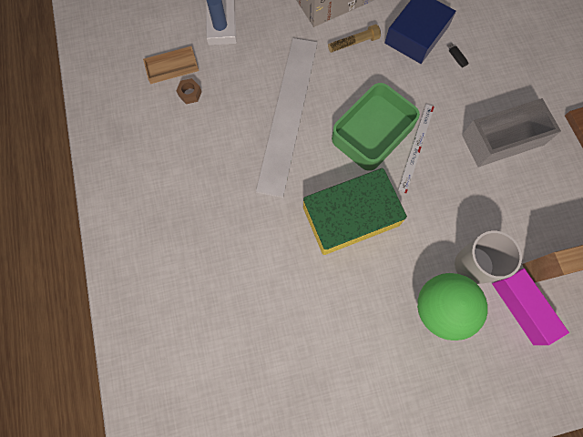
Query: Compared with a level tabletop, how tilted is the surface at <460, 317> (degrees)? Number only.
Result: 24
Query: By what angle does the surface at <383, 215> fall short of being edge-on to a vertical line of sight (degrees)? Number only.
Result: 90
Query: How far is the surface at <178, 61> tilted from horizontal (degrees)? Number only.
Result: 0
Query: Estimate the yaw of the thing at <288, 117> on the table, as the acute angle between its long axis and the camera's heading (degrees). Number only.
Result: 14
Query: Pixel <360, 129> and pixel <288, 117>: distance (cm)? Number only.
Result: 8.9
